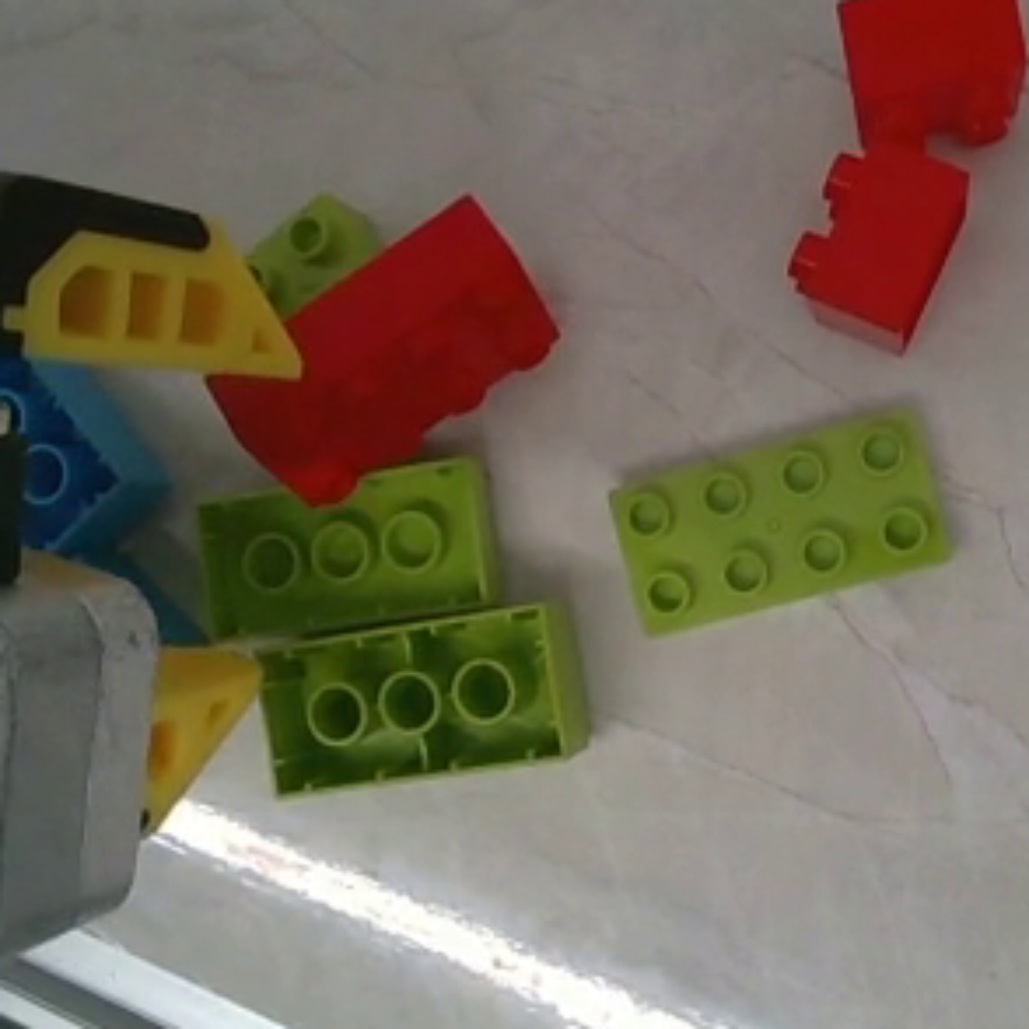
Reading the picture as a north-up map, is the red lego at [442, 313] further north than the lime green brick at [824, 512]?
yes
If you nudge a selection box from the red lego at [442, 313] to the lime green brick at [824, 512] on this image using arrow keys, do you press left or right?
right
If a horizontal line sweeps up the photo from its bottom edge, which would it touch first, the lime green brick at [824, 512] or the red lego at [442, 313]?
the lime green brick
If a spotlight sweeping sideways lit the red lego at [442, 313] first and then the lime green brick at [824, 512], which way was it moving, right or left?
right
